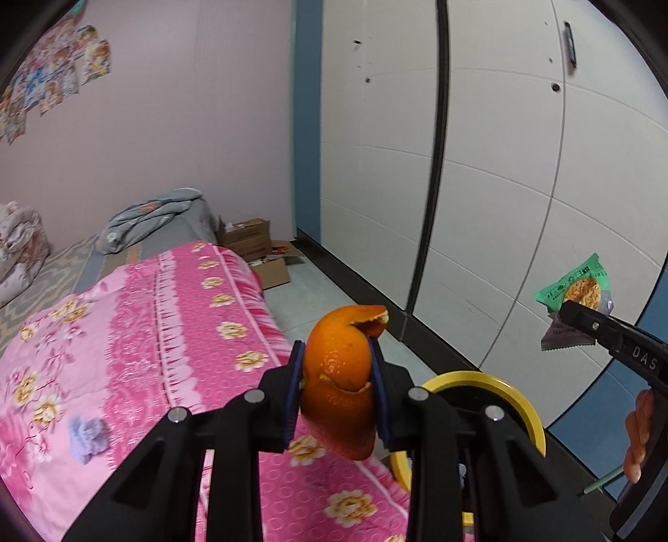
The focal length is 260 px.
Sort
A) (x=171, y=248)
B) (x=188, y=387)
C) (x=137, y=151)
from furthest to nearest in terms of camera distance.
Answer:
(x=137, y=151) → (x=171, y=248) → (x=188, y=387)

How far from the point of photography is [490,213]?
0.610m

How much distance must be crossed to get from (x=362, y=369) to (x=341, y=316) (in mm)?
26

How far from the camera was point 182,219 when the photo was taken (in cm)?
102.2

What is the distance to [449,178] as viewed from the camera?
69.3cm

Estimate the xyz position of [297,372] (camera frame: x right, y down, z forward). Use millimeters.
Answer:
(-14, 33, 90)

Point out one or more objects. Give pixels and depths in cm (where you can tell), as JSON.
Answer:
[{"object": "bin", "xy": [524, 400], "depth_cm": 32.6}, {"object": "wrapper", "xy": [576, 296]}, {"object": "purple scrap", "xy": [86, 434]}, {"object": "pink floral bed", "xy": [125, 334], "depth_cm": 38.0}, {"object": "orange peel", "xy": [340, 375], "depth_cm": 8.7}]

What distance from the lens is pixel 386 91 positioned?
743 millimetres

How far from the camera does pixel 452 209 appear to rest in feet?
2.369

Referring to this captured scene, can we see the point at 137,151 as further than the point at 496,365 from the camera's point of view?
Yes

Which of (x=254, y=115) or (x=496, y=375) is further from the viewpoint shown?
(x=254, y=115)

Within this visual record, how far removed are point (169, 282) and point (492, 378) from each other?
716 millimetres

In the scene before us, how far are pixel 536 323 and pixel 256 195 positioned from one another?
1.652 meters

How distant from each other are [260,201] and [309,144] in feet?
1.702

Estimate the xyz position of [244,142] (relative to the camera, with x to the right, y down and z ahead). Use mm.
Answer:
(-558, -879, 1350)

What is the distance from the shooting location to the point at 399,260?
3.338ft

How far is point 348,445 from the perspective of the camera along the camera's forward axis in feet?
0.287

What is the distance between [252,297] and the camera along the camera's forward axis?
1.807 ft
